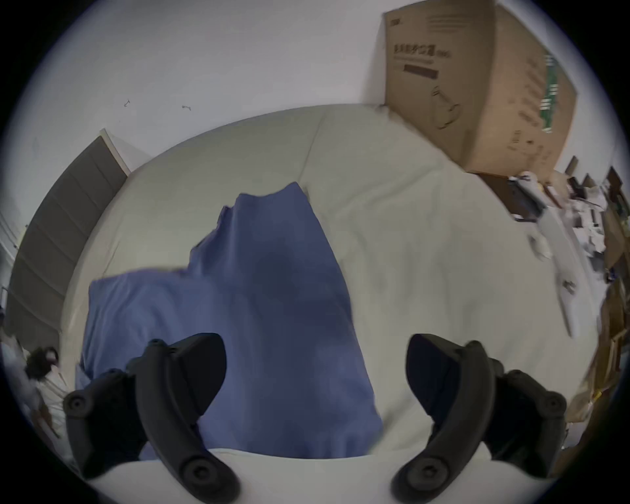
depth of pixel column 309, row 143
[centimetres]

40 centimetres.

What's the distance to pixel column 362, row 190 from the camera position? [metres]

0.29 metres.

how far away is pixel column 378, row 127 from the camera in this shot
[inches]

18 inches.

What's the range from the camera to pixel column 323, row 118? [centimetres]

51 centimetres.

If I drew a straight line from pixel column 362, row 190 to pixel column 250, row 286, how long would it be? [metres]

0.22 metres.

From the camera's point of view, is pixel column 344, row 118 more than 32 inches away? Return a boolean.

False

